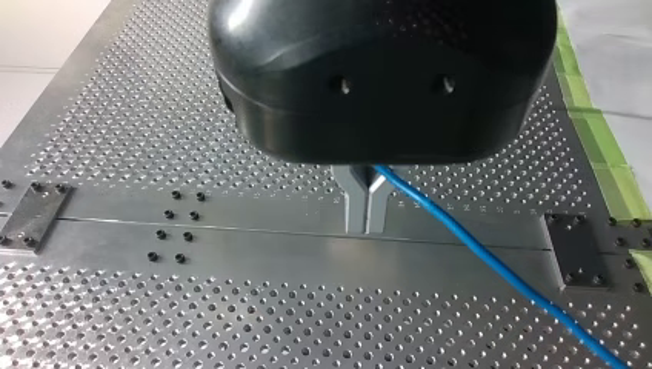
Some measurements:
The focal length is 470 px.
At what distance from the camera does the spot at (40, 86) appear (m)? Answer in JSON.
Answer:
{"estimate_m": 0.748}
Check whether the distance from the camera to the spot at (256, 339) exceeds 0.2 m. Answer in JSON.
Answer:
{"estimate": true}
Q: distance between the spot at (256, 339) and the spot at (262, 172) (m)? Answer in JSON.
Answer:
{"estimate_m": 0.223}
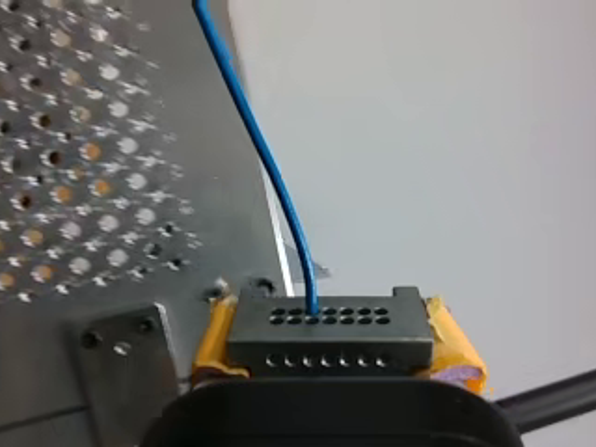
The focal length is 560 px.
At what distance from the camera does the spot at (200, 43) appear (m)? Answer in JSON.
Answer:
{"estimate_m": 0.323}
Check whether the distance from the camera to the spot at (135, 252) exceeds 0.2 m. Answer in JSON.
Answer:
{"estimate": true}
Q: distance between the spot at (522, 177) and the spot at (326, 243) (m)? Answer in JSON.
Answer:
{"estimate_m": 0.155}
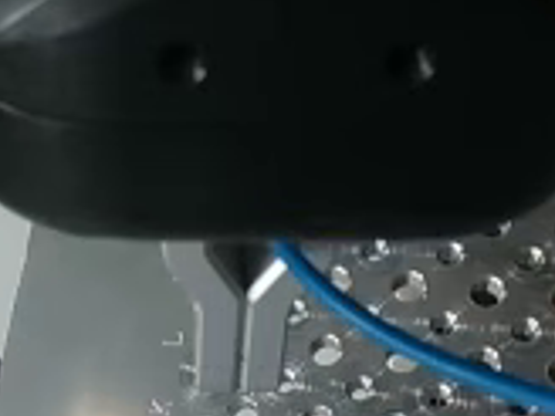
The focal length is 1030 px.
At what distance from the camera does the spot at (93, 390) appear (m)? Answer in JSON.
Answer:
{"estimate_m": 0.280}
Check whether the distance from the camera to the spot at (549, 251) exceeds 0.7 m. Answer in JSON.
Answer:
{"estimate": false}
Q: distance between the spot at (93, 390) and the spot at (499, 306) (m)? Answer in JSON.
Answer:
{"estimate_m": 0.112}
